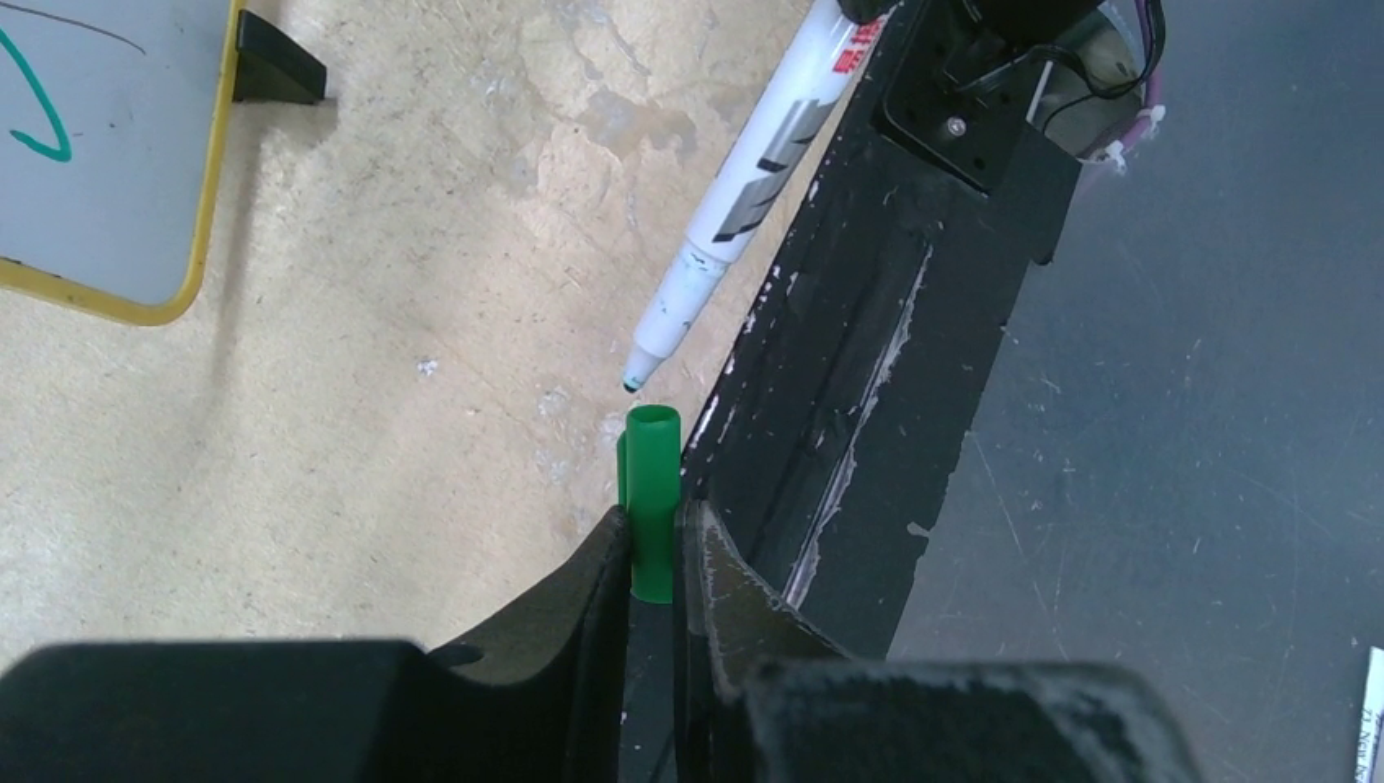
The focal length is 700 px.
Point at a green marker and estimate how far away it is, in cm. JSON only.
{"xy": [650, 441], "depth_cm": 13.6}
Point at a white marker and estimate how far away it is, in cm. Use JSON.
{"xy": [828, 49], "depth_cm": 9.5}
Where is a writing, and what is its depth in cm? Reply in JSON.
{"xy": [59, 154], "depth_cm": 16.4}
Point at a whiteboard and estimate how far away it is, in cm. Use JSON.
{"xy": [113, 64], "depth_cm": 17.7}
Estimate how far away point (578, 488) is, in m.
0.258
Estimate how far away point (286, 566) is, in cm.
22.4
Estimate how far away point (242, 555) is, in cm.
22.1
